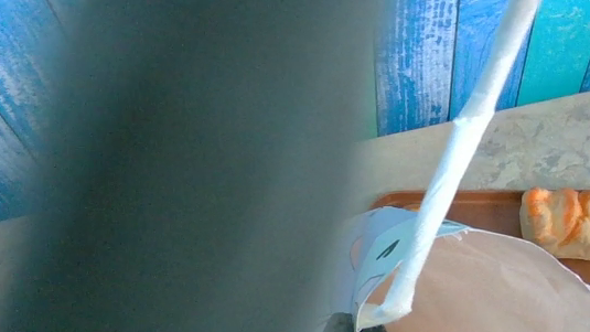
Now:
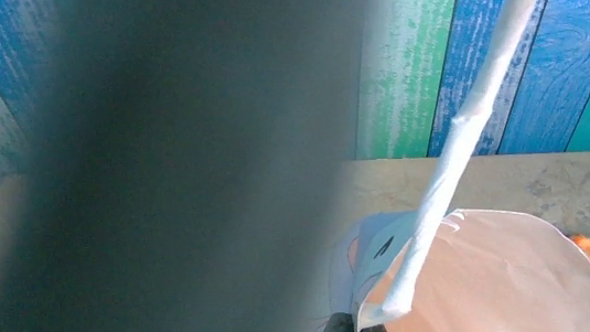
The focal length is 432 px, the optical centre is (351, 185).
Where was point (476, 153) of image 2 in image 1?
[427, 124]
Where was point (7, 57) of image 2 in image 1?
out of view
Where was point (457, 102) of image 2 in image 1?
[396, 76]
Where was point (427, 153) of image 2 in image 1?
[378, 132]
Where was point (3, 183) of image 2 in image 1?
out of view
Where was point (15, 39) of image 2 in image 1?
out of view
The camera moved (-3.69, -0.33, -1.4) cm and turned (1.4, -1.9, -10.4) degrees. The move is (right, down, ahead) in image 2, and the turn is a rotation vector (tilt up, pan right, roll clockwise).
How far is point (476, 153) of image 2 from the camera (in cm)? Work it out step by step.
In image 1: (427, 124)
Lens distortion: small
Without the rotation = (427, 124) rotated by (-1.4, 1.9, 10.4) degrees = (450, 150)
Shift in x = 450 - 476 = -26 px
Pixels from centre = 450 - 351 = 99 px
Depth = (focal length · move right - pixels from centre · move ahead) / shift = (432 · (-3.69) - 99 · (-1.4)) / (-26) = (-1594.08 - (-138.6)) / (-26) = -1455.48 / (-26) = 56.0 cm
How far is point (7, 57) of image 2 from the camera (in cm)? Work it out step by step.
In image 1: out of view, so can't triangulate
Depth ≈ 42.5 cm
